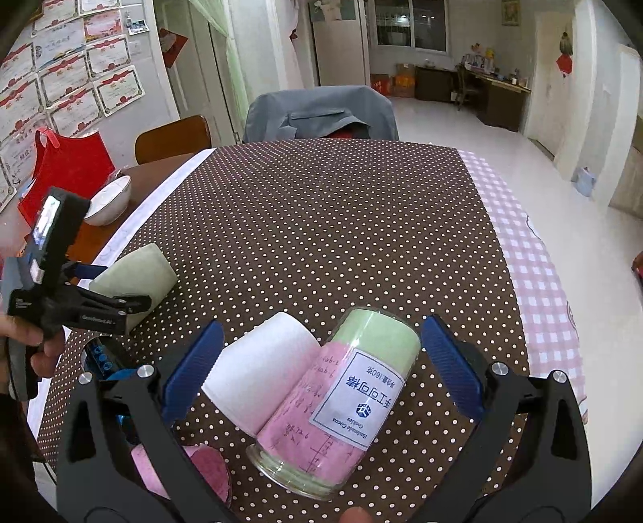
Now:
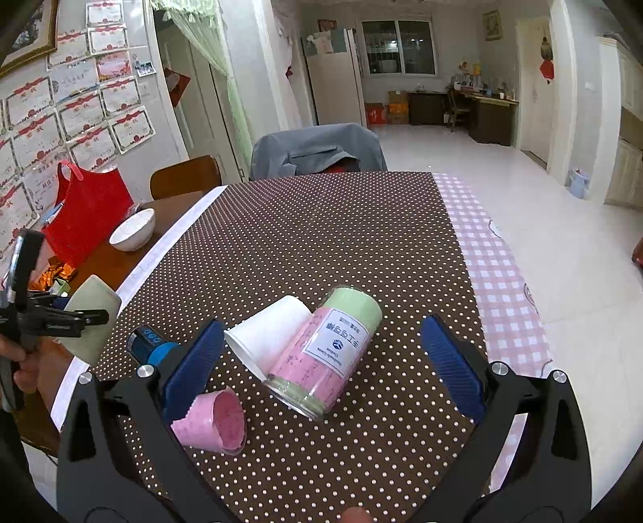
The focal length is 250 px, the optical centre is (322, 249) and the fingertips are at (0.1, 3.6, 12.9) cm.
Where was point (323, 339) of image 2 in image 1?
[341, 403]
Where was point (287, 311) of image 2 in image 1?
[282, 337]
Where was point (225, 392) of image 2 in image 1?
[205, 448]
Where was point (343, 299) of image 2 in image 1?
[369, 331]
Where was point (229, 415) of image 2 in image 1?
[212, 467]
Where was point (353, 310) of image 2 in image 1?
[384, 351]
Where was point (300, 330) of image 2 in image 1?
[303, 377]
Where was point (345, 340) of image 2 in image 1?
[374, 401]
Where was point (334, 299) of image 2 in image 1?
[354, 328]
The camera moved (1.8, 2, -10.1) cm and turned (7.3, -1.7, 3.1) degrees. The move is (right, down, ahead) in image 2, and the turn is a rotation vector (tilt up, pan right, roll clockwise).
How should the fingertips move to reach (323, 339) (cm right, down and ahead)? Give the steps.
Match in image 1: (341, 403)
Lens distortion: too large to triangulate
Estimated depth ≈ 20.9 cm
Right of the camera ≈ 0.1 cm
Down from the camera ≈ 7.9 cm
From the fingertips = (right, down, depth) - fingertips = (0.1, 7.9, 20.9) - (0.1, 3.6, 12.9) = (0.0, 4.3, 8.0) cm
If I closed now, would that point be between the fingertips? no
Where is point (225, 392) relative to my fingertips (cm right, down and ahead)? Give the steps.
Match in image 1: (205, 448)
Lens distortion: too large to triangulate
Estimated depth ≈ 19.8 cm
Right of the camera ≈ -9.3 cm
Down from the camera ≈ 13.8 cm
From the fingertips = (right, down, depth) - fingertips = (-9.3, 13.8, 19.8) - (0.1, 3.6, 12.9) = (-9.4, 10.2, 6.9) cm
If I closed now, would that point be between the fingertips? no
